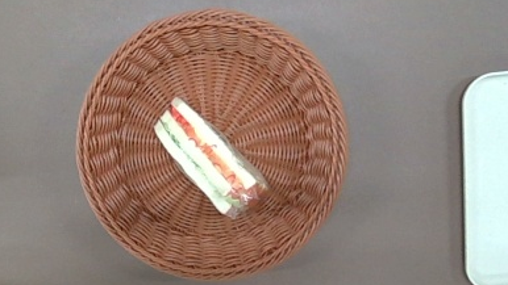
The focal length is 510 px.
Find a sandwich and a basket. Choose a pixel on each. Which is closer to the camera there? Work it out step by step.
Sandwich: pixel (208, 158), depth: about 50.8 cm
Basket: pixel (111, 185), depth: about 58.3 cm
Depths: 50.8 < 58.3
Closer: sandwich
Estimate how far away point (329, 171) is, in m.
0.559
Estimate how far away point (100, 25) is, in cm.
57.9
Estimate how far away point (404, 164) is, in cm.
60.6
